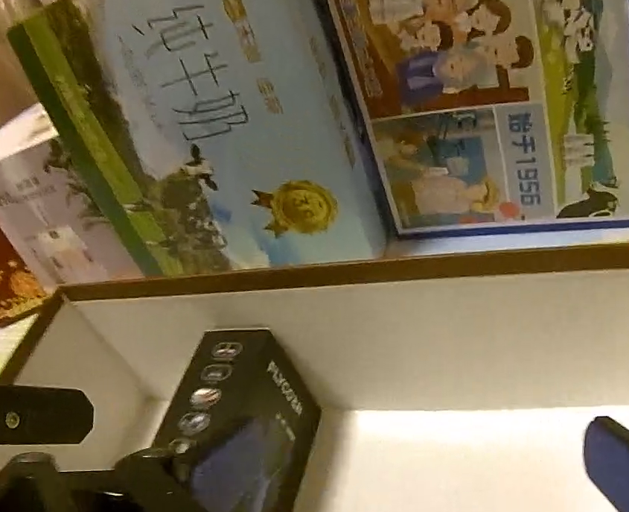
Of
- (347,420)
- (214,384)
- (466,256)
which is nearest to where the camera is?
(466,256)

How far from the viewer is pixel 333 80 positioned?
0.343 metres

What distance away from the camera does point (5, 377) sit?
0.293m

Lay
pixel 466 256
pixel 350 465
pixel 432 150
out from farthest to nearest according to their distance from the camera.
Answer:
pixel 432 150 > pixel 350 465 > pixel 466 256

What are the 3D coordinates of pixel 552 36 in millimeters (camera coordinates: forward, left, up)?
(298, -139, 137)

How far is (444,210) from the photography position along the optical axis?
412mm

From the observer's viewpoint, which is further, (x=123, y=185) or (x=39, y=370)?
(x=123, y=185)

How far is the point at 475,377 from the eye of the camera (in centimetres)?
27.5

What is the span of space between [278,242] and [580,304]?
0.245 metres

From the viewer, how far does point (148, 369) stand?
14.53 inches

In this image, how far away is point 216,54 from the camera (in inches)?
12.76

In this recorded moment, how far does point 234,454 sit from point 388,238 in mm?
332

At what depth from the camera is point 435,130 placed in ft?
1.213

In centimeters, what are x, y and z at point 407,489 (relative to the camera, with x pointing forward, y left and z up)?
(27.8, -4.7, -12.5)

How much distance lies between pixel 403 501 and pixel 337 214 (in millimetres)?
201

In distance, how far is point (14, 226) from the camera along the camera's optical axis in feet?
1.526

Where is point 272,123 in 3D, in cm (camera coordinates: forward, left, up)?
(35.1, 2.8, 8.4)

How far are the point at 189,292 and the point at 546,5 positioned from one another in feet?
0.860

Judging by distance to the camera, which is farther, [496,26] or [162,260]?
[162,260]

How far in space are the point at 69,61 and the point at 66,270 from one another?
0.216m

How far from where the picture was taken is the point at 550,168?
0.358 metres

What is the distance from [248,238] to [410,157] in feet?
0.441

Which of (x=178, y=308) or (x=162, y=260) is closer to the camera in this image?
(x=178, y=308)
